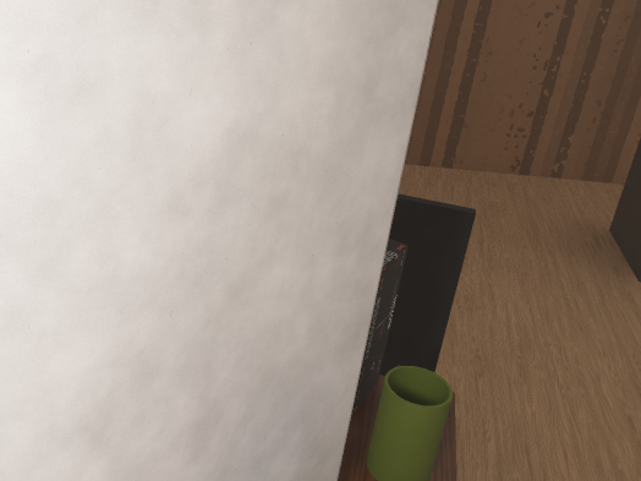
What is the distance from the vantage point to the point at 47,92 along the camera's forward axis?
26.9cm

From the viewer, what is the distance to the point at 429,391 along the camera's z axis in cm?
72.2

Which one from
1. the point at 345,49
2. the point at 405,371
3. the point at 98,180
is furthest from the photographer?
the point at 405,371

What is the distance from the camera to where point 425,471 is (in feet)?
2.30

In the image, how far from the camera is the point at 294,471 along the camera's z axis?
55.9 centimetres

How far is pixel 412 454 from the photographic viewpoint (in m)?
0.68

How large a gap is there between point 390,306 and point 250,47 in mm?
497

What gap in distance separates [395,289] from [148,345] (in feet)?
1.50

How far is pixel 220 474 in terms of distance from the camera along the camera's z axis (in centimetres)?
47.4

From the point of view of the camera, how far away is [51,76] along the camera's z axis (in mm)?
269

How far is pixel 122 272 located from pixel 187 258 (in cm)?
4.1

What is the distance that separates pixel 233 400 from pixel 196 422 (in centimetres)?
3.1

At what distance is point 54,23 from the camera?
261 mm

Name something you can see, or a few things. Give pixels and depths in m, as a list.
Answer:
- mug [409, 427]: 0.672 m

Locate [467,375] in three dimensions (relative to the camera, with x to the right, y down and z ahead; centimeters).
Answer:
(47.8, 43.6, 234.2)

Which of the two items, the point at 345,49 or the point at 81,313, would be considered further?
the point at 345,49

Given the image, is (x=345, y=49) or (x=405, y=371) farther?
(x=405, y=371)

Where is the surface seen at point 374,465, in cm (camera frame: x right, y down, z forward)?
(5.3, 22.1, 70.8)
